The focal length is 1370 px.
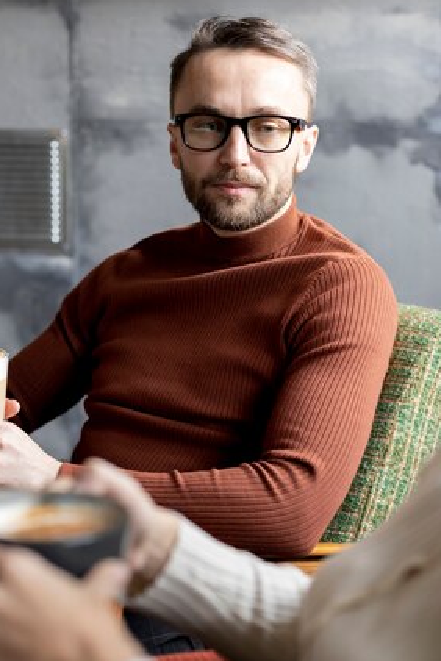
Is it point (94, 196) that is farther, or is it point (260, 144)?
point (94, 196)

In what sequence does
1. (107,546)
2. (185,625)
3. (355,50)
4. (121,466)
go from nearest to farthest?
1. (107,546)
2. (185,625)
3. (121,466)
4. (355,50)

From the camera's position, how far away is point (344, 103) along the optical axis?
12.1 feet

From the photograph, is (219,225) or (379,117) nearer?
(219,225)

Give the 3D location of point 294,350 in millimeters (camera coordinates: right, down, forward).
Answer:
(110, 30, 2031)

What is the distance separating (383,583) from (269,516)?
0.75 metres

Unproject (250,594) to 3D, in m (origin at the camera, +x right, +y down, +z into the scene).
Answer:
(0.03, 0.26, 1.34)

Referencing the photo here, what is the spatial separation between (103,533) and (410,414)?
3.86 feet

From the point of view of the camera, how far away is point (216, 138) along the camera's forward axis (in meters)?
2.24

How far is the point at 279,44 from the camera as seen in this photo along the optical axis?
7.35 feet

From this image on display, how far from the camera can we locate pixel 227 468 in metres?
2.00

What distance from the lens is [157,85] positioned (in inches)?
150

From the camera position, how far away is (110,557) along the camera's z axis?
1005 mm

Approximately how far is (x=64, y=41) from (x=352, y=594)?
2.97 metres

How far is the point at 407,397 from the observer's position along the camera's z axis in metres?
2.09

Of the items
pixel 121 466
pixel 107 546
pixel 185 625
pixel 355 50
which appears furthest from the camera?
pixel 355 50

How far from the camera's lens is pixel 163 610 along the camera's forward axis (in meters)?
1.32

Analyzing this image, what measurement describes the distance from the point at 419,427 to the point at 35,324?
2044mm

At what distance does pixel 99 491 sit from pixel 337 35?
8.80 ft

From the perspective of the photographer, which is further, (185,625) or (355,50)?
(355,50)

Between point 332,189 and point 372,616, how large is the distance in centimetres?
269

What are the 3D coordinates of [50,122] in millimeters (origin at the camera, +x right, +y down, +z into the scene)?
(-483, -593, 3910)

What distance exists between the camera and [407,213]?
3.70 meters
